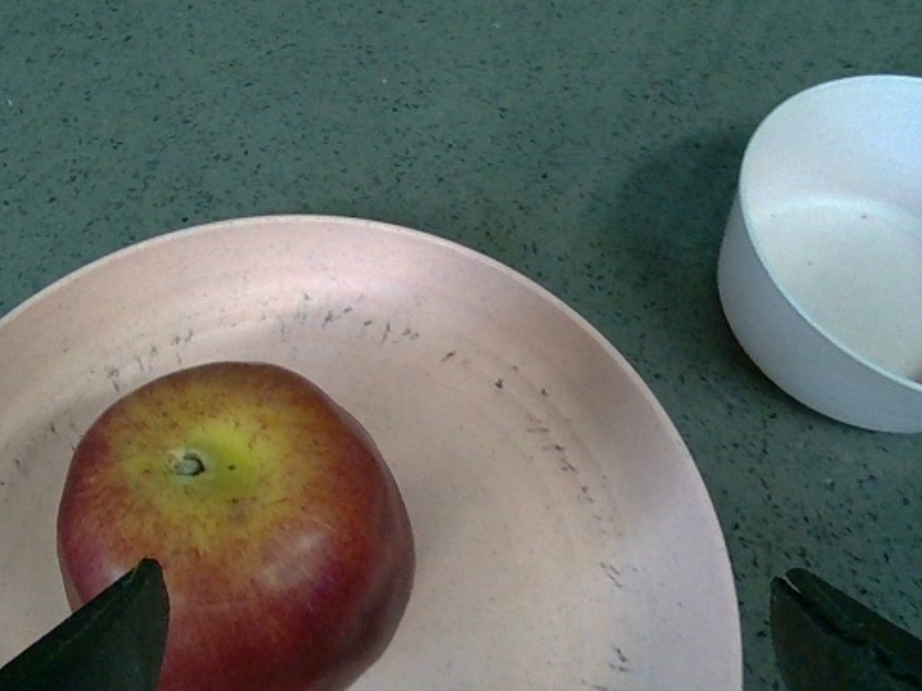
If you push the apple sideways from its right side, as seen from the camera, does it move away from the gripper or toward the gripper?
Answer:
away from the gripper
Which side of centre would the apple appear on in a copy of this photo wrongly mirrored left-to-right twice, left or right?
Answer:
left
